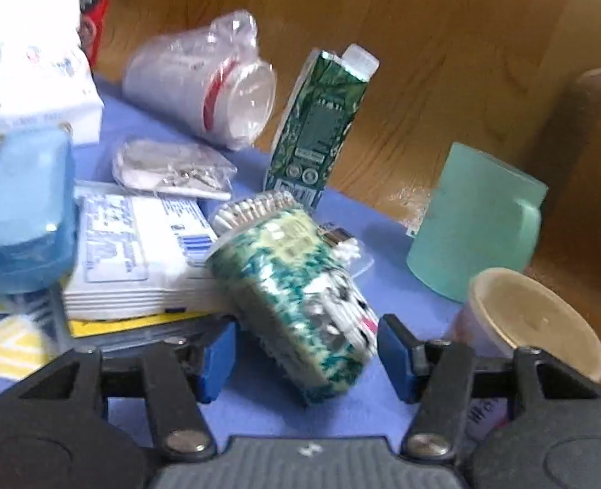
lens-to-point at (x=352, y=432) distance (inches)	6
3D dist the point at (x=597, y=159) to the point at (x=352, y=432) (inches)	13
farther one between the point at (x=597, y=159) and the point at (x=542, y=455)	point at (x=597, y=159)
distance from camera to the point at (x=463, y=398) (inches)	3
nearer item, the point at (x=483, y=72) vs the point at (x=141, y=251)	point at (x=141, y=251)
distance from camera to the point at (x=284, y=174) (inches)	12
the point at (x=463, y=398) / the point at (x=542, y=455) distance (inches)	1
